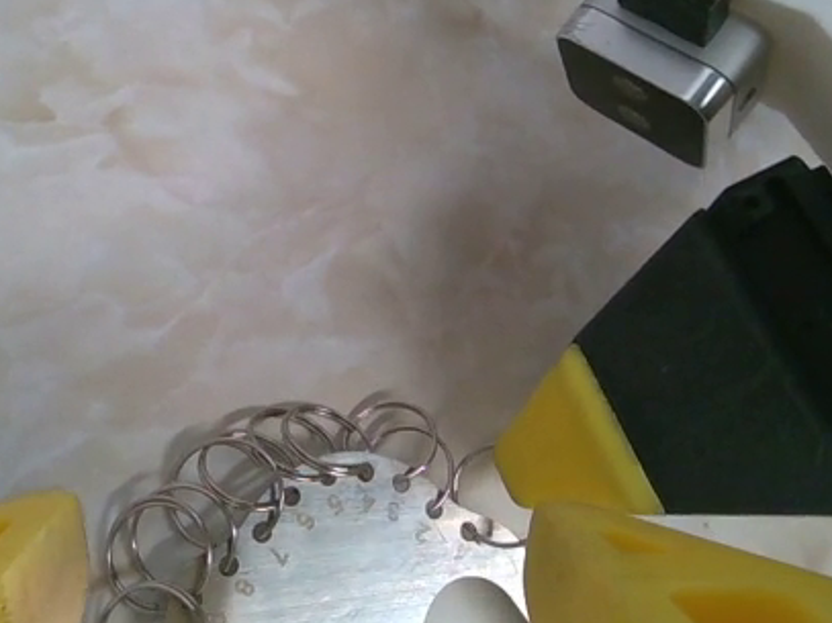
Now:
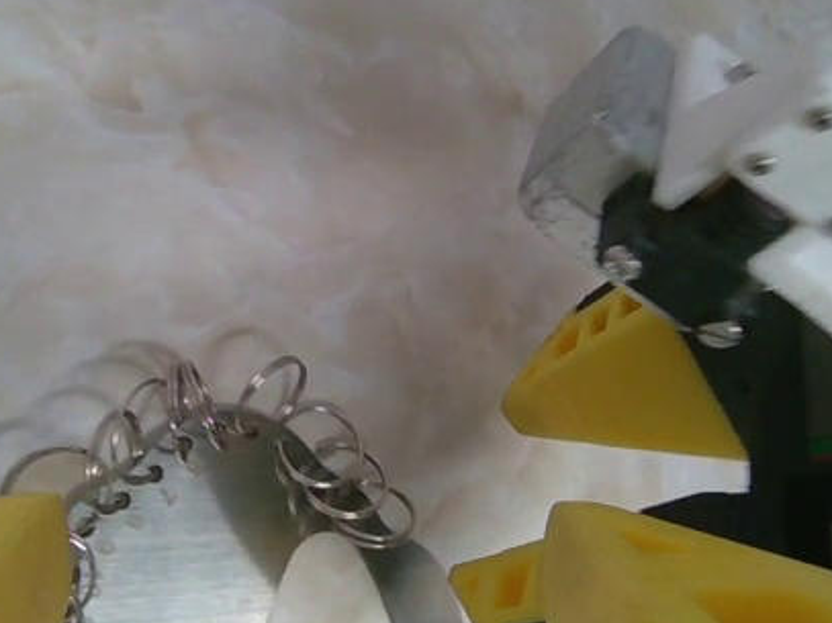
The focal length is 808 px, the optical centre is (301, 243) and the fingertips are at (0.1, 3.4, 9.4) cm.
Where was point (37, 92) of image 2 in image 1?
out of view
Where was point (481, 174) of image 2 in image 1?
[451, 102]
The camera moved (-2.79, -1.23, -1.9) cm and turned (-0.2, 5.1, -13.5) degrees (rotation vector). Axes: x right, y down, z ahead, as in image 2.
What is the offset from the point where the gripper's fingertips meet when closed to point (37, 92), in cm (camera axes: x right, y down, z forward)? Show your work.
Same point in image 1: out of view, so can't triangulate
Estimated depth ≈ 20.4 cm
Right of the camera = (x − centre x) × depth ÷ focal length = (37 − 301) × 20.4 ÷ 808 = -6.7 cm
Down from the camera = (y − centre y) × depth ÷ focal length = (92 − 243) × 20.4 ÷ 808 = -3.8 cm
From the fingertips = (right, down, depth) − fingertips = (-6.7, -3.8, 20.4) − (0.1, 3.4, 9.4) = (-6.8, -7.2, 11.0) cm
Would closing now pinch that exact spot? no
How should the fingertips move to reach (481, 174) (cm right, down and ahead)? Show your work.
Same point in image 1: (451, 102)
Lens distortion: small
With the camera's turn undone = (451, 102) rotated by (0.2, -5.1, 13.5) degrees = (407, 131)
Disparity in x = 407 − 481 = -74 px
Pixels from centre = 407 − 301 = 106 px
Depth = (focal length × move right − pixels from centre × move ahead) ÷ disparity = (808 × (-2.79) − 106 × (-1.9)) ÷ (-74) = (-2254.32 − (-201.4)) ÷ (-74) = -2052.92 ÷ (-74) = 27.7 cm
Right of the camera = (x − centre x) × depth ÷ focal length = (481 − 301) × 27.7 ÷ 808 = 6.2 cm
Down from the camera = (y − centre y) × depth ÷ focal length = (174 − 243) × 27.7 ÷ 808 = -2.4 cm
From the fingertips = (right, down, depth) − fingertips = (6.2, -2.4, 27.7) − (0.1, 3.4, 9.4) = (6.1, -5.8, 18.3) cm
Would closing now pinch that exact spot? no
